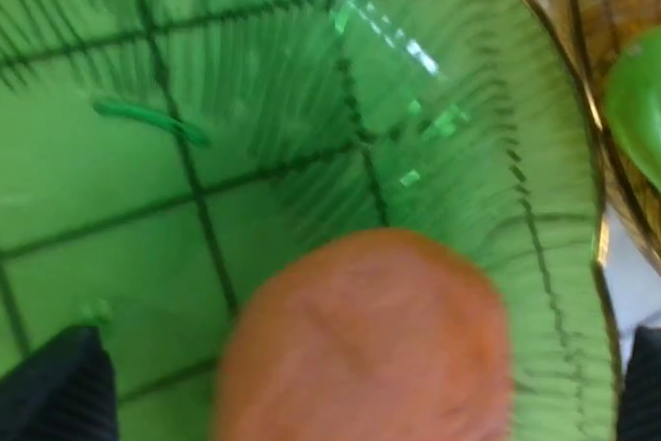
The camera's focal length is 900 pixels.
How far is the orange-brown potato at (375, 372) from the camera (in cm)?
18.9
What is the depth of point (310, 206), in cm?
22.9
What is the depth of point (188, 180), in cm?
21.4
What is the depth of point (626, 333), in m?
0.279
